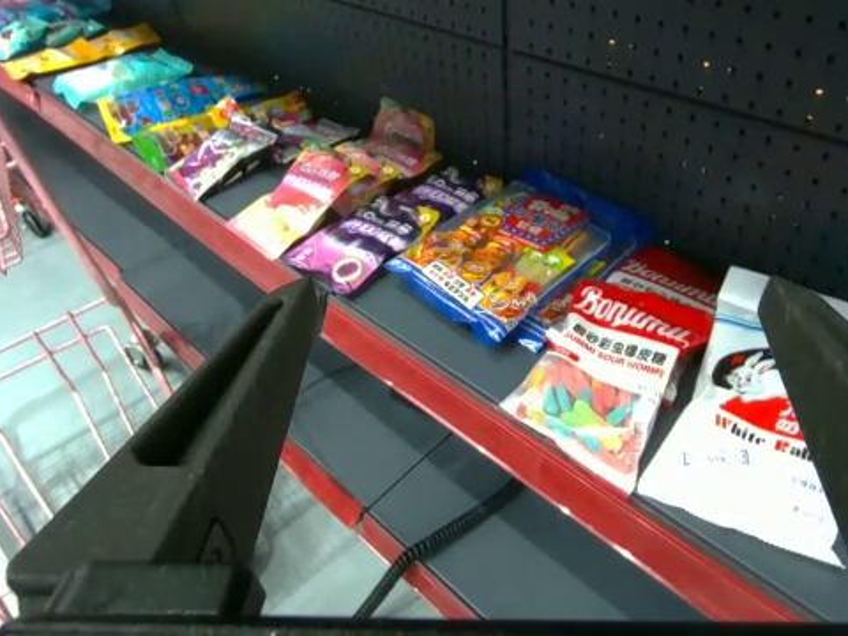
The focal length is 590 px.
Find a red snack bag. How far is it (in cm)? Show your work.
Position in the image: (585, 400)
Endpoints: (550, 344), (661, 399)
Size in the image = √((661 − 550)² + (399 − 344)²) = 124 px
True size ≈ 10.3 cm
Depth = focal length × true size / size in the image = 590 × 10.3 / 124 = 49.0 cm
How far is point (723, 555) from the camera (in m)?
0.416
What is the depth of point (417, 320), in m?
0.580
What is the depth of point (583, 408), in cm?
48.2
